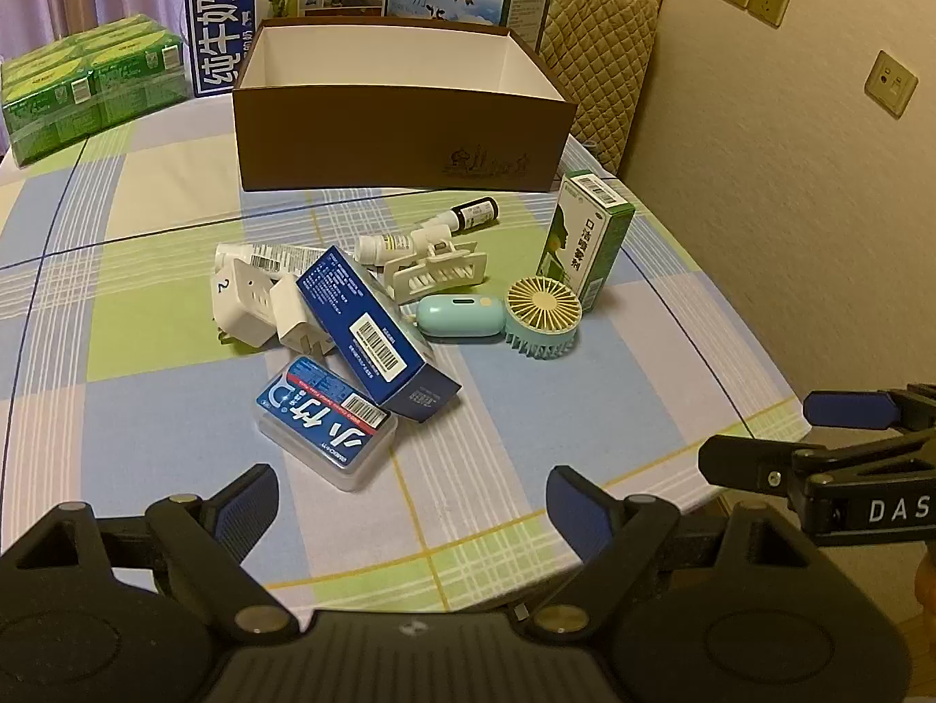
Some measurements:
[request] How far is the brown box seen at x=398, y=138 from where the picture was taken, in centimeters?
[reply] 47.9cm
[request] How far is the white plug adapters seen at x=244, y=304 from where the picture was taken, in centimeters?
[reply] 34.7cm
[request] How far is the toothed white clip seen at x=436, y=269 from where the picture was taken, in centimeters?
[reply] 41.8cm
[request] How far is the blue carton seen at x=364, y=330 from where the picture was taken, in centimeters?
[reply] 32.1cm
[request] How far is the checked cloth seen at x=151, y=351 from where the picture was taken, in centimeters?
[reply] 36.9cm
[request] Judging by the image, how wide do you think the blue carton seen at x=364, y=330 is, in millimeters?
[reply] 44mm
